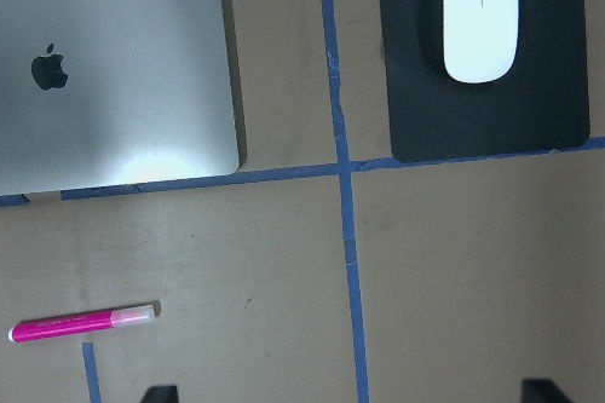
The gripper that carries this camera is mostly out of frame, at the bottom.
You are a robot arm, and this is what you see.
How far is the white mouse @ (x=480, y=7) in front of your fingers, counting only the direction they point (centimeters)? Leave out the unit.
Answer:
30.0
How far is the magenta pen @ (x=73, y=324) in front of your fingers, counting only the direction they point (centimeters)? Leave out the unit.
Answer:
33.6
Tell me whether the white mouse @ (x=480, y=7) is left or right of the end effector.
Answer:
right
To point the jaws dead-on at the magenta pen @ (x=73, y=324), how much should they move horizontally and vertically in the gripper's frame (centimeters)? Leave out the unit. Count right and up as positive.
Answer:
[-22.2, -9.9]
